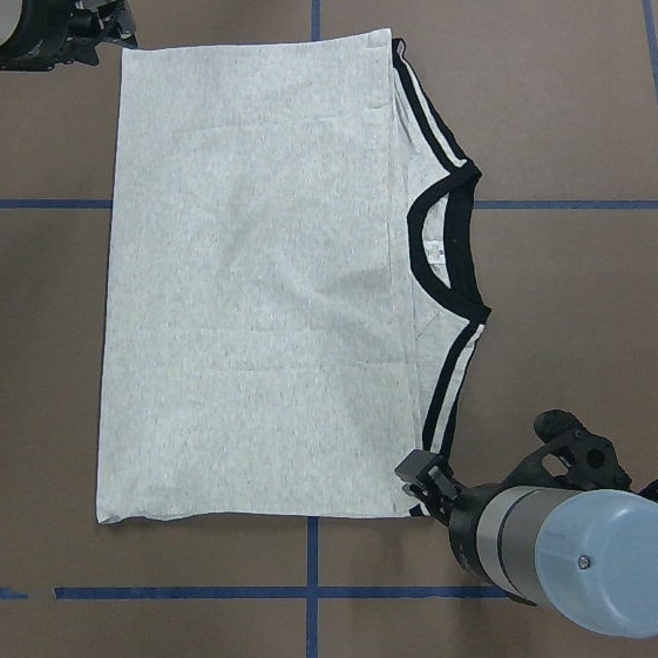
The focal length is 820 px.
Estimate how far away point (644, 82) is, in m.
0.964
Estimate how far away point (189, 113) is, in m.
0.924
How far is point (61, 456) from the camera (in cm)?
79.7
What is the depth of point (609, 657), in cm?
73.9
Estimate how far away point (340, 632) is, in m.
0.743
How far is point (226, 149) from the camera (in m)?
0.918
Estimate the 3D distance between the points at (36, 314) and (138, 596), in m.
0.304
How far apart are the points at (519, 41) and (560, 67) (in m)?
0.058
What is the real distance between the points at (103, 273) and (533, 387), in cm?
45.9
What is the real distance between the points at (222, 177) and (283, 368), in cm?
22.9
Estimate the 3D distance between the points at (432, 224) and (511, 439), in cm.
24.2
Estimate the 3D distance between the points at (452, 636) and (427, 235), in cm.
40.0
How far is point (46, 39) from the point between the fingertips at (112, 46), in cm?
15.3
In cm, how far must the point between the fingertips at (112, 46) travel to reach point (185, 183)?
16.3
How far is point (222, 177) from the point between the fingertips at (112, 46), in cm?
17.8
